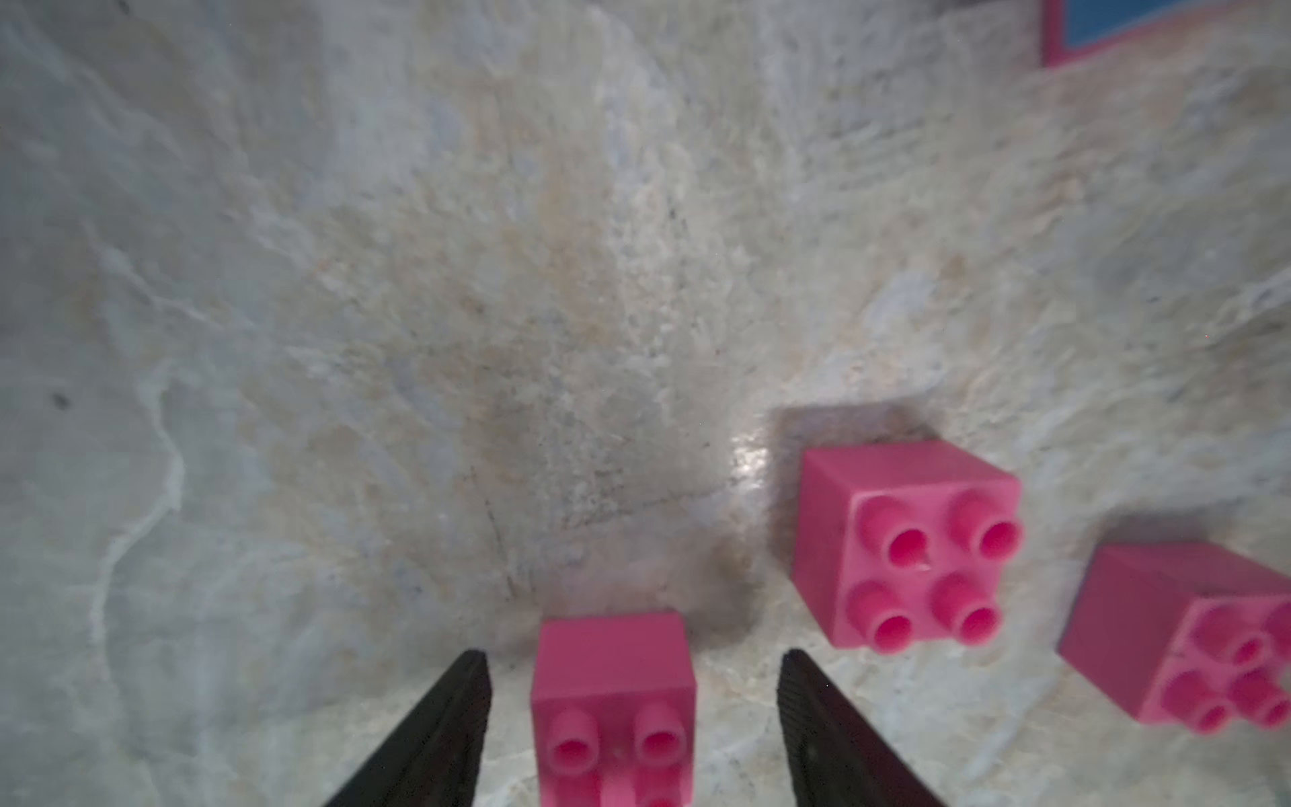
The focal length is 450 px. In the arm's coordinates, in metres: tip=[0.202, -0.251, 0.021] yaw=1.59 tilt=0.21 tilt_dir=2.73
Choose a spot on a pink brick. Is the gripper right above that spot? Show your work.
Pink brick: pixel (614, 705)
Where the gripper would land: (636, 666)
Error right in the image: about -0.005 m
Error up in the image: about 0.002 m
Image right, in the arm's axes = (cos(yaw), sin(yaw)) = (cos(1.59), sin(1.59)) = (-0.019, 1.000)
Image up, in the arm's axes = (-sin(yaw), cos(yaw)) = (-1.000, -0.019)
Move = error right * image right + error up * image up = -0.005 * (-0.019, 1.000) + 0.002 * (-1.000, -0.019) = (-0.002, -0.005) m
New position = tip + move = (0.202, -0.251) + (-0.002, -0.005) = (0.200, -0.256) m
Length of the move = sqrt((-0.002)^2 + (-0.005)^2) = 0.005 m
Lined up (within 0.02 m)? 0.005 < 0.02, so yes
